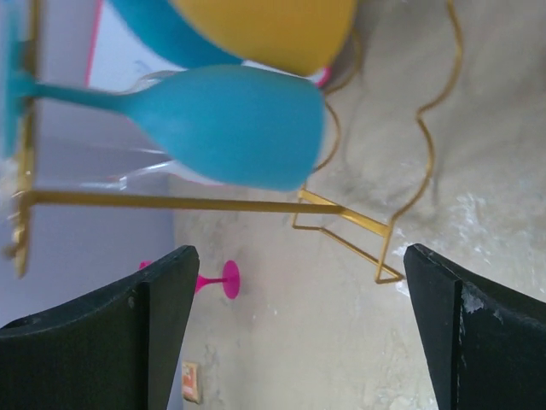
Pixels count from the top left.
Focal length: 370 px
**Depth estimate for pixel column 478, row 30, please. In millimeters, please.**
326

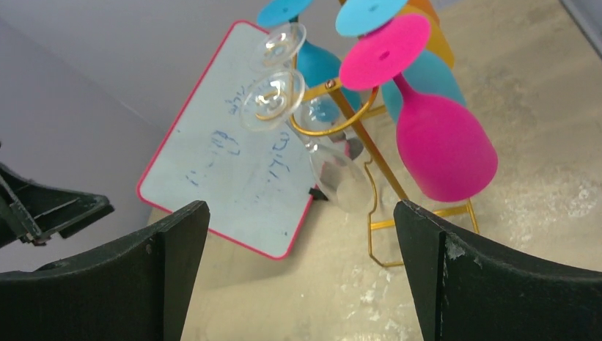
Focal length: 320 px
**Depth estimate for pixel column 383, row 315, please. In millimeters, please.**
469

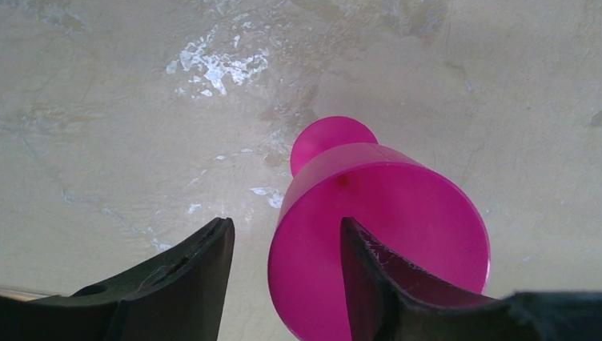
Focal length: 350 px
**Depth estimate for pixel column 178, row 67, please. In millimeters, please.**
266

